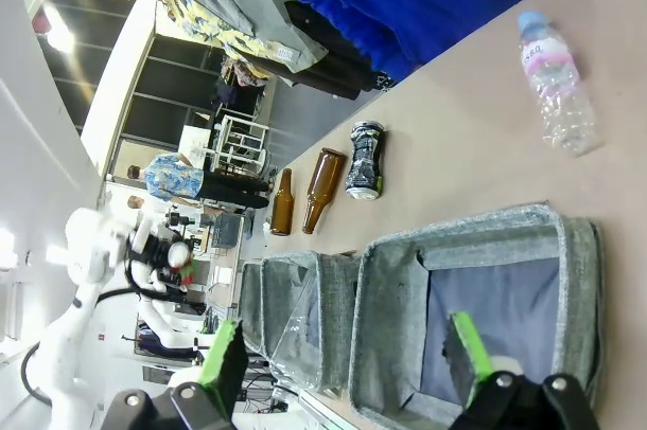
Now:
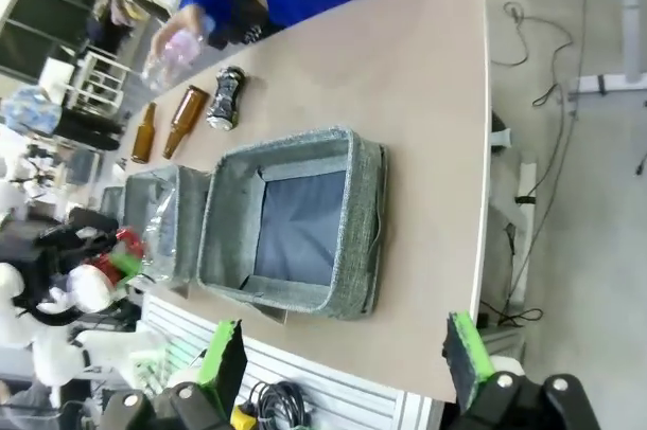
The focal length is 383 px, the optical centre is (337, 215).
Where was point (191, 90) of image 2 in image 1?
[325, 154]
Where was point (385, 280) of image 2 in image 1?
[601, 418]
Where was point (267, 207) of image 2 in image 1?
[434, 303]
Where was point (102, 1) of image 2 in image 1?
[227, 65]
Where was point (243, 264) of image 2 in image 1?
[405, 377]
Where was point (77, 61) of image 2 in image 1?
[214, 125]
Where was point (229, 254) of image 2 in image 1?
[387, 365]
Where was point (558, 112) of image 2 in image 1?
out of view
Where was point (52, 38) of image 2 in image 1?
[185, 105]
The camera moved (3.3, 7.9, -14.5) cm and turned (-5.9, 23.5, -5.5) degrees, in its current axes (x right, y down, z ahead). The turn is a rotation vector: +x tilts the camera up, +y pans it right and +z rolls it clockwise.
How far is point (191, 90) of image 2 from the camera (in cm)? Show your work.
Match in image 1: (325, 154)
Lens distortion: too large to triangulate
Depth ≈ 85.7 cm
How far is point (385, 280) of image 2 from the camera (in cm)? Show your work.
Match in image 1: (601, 418)
Lens distortion: too large to triangulate
Depth ≈ 46.4 cm
